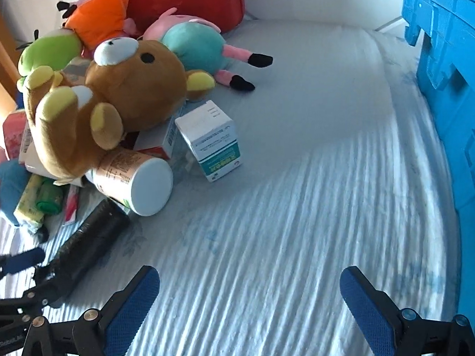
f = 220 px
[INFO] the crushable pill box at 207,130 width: 38 millimetres
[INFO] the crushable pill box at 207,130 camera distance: 151 millimetres
